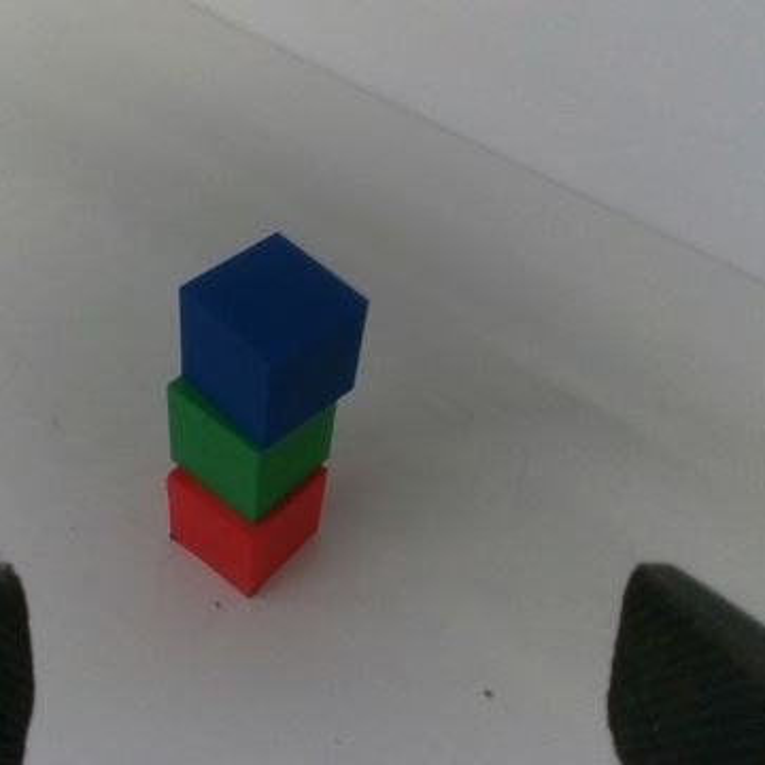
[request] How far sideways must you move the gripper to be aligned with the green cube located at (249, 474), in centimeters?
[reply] 1.6 cm left
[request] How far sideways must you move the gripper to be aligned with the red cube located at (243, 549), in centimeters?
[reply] 1.9 cm left
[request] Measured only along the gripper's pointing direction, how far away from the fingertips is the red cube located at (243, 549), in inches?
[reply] 10.0 in
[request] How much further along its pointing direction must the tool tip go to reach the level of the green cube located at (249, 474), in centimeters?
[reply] 23.2 cm
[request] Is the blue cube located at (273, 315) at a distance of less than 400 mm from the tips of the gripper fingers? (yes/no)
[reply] Yes
